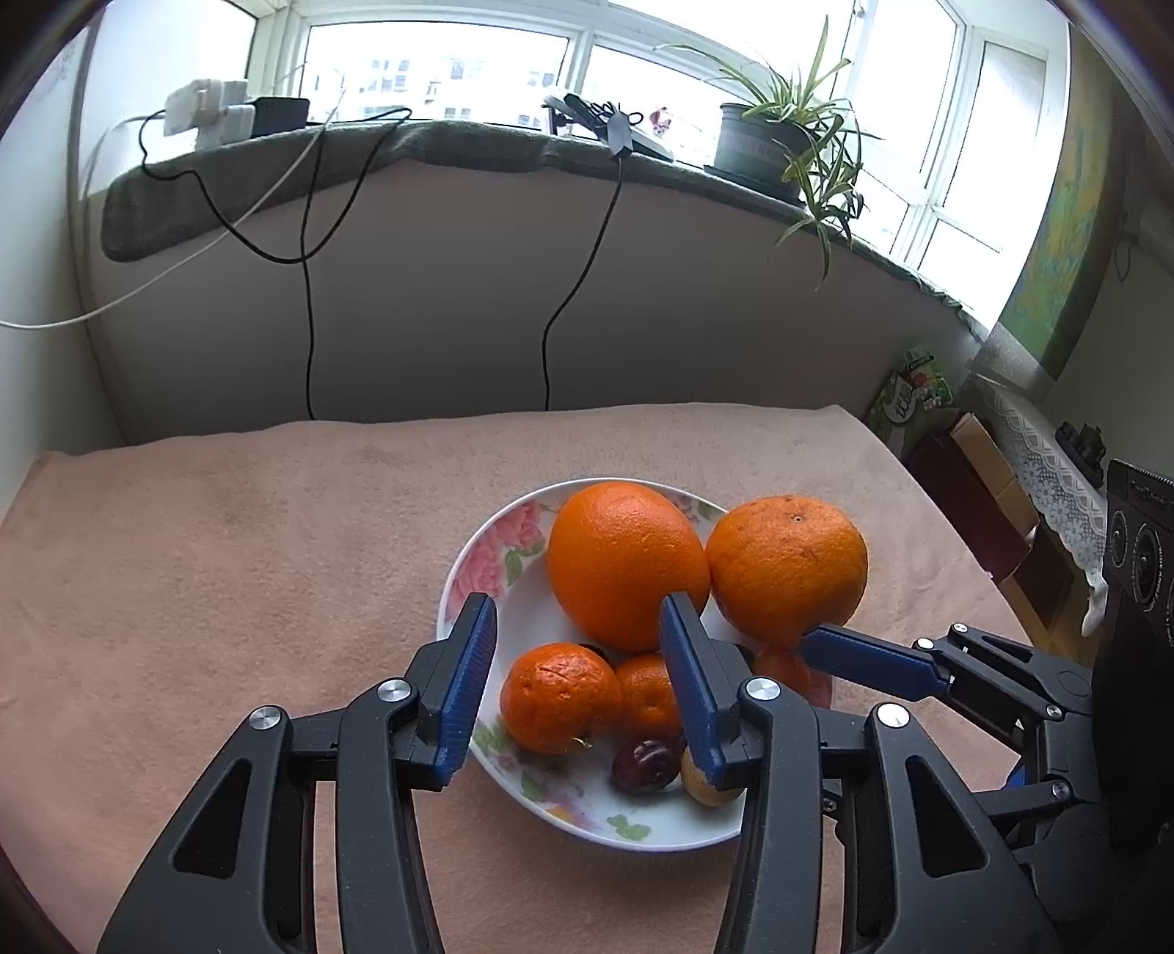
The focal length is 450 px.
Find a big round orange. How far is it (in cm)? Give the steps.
Pixel: (621, 548)
Edges: (565, 612), (683, 515)
Size in pixels = √((683 - 565)² + (612 - 515)²) = 153 px
True size ≈ 6.1 cm
Depth = focal length × true size / size in pixels = 450 × 6.1 / 153 = 17.9 cm
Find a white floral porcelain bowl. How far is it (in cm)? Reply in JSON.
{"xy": [503, 561], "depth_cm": 19.6}
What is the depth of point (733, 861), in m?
0.128
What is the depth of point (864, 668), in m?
0.129
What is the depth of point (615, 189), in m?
0.343
